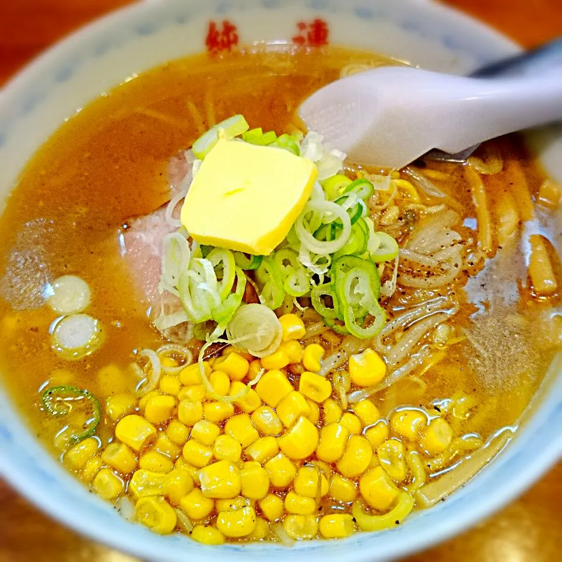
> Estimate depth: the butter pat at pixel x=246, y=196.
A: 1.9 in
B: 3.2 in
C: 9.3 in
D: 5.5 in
C: 9.3 in
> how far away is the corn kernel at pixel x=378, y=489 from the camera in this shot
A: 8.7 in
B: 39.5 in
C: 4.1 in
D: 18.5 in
A: 8.7 in
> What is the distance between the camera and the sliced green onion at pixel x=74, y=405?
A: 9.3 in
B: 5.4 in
A: 9.3 in
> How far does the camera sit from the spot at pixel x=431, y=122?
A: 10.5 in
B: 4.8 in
A: 10.5 in
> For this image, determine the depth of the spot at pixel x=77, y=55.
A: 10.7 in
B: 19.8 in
A: 10.7 in
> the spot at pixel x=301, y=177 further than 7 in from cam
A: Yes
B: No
A: Yes
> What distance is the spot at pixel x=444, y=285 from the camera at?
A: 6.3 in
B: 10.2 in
B: 10.2 in
